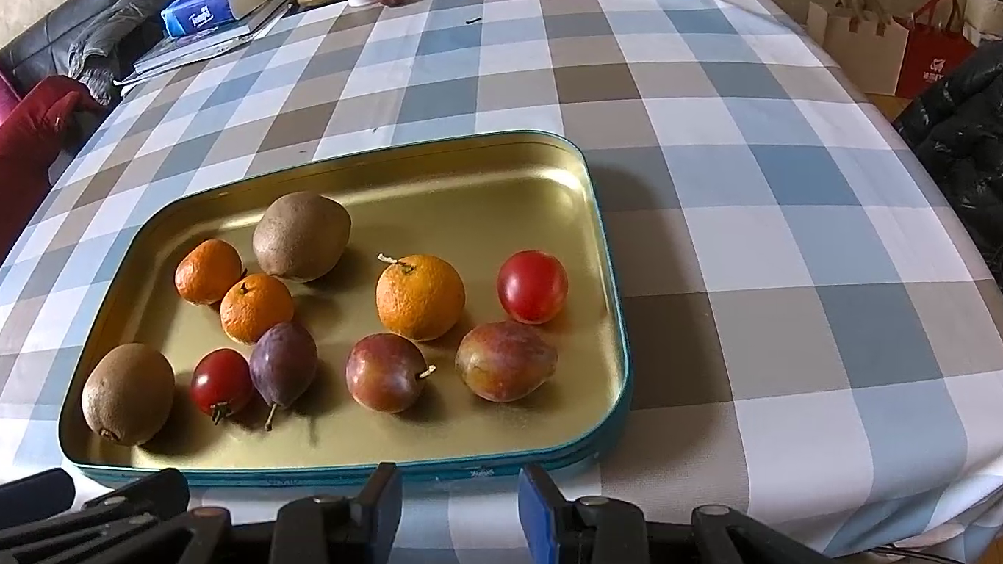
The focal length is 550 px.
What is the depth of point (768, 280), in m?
0.261
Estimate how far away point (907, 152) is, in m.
0.298
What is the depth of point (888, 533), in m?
0.207
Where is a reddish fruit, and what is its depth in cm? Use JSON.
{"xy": [530, 283], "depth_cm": 25.5}
